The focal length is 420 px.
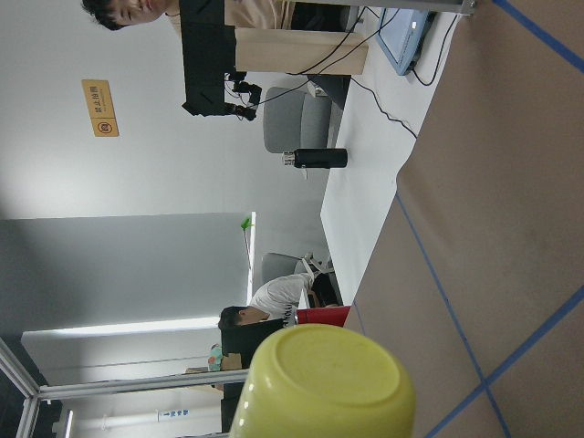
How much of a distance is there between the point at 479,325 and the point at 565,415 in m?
0.164

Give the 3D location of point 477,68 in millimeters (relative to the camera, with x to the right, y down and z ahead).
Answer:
(258, -208, 588)

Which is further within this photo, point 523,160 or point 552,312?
point 523,160

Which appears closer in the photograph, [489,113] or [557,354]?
[557,354]

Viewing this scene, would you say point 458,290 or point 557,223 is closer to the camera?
point 557,223

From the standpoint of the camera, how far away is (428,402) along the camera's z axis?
0.760 m

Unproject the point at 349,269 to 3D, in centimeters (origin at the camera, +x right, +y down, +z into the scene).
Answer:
(20.3, 18.6, 150.4)

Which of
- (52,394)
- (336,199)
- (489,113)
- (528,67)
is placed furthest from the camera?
(336,199)

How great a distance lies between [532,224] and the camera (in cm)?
49.8

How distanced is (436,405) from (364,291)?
36.9 centimetres

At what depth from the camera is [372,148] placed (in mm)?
1263

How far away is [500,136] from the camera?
549 millimetres

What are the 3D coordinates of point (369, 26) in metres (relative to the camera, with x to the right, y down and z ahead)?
(0.224, -0.564, 1.242)

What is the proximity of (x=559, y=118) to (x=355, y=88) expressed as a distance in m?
0.989

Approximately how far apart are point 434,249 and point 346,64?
2.536 feet

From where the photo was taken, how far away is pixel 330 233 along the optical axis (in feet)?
5.708

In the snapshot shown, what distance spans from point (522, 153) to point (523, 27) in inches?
5.86

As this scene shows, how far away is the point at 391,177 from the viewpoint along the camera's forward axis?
3.732 ft

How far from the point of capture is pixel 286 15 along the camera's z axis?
1.573m

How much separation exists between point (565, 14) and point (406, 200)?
16.61 inches

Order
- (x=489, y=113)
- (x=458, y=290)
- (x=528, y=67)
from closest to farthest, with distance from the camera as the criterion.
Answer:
(x=528, y=67) < (x=489, y=113) < (x=458, y=290)

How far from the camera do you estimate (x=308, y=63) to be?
4.187 ft

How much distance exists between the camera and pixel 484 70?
0.575 meters
